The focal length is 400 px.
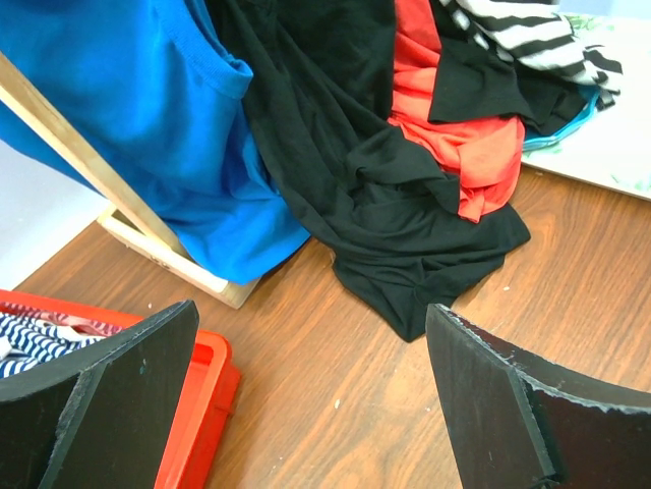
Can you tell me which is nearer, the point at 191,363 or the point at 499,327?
the point at 499,327

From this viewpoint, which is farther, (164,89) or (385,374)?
(385,374)

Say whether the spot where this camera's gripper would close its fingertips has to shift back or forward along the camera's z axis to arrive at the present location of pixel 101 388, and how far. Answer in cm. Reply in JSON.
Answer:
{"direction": "back", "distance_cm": 6.3}

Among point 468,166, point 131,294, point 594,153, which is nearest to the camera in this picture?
point 468,166

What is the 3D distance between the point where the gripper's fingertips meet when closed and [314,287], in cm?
32.0

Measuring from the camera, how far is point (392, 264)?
1.410 feet

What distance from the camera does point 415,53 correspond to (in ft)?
1.55

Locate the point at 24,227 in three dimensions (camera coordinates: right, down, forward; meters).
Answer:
(-0.443, -0.029, 0.566)

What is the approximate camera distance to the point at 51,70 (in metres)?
0.34

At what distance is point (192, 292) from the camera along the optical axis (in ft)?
1.64

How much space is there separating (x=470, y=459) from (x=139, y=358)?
0.09 metres

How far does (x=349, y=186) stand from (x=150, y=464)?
1.237 feet

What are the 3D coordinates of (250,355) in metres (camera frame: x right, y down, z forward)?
(-0.090, 0.119, 0.440)

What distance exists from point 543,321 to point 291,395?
0.872ft

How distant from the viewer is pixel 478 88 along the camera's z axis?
0.46 metres

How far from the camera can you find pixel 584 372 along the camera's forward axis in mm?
363

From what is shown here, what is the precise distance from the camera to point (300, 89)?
430mm

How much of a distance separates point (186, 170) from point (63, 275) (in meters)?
0.29

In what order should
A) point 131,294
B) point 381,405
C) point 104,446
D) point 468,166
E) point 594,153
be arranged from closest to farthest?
1. point 104,446
2. point 381,405
3. point 468,166
4. point 594,153
5. point 131,294

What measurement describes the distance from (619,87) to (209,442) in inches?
25.03

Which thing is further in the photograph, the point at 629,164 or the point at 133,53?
the point at 629,164

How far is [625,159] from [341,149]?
1.097 ft

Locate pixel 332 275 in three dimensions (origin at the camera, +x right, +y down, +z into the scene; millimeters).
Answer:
(0, 33, 470)

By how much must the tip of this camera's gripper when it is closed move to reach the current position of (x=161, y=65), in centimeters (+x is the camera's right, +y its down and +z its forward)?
(-13.3, -17.5, 17.7)

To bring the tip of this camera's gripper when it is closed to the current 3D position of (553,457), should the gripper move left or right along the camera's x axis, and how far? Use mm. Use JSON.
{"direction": "right", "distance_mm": 46}

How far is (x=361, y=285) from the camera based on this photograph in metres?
0.44

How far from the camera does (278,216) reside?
18.55 inches
